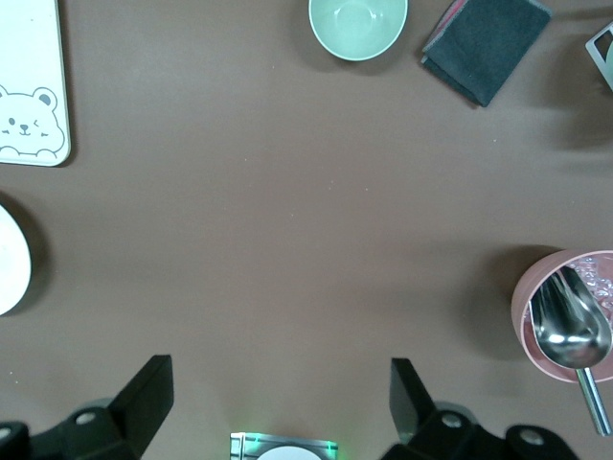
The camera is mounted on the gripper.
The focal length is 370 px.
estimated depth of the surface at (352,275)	58.6 centimetres
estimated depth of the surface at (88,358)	63.8 centimetres
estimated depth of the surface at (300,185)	55.3 centimetres
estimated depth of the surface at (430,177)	54.5 centimetres
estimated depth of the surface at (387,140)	53.3 centimetres
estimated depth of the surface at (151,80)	52.2 centimetres
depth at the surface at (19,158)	55.2 centimetres
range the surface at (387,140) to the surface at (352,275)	21.2 centimetres
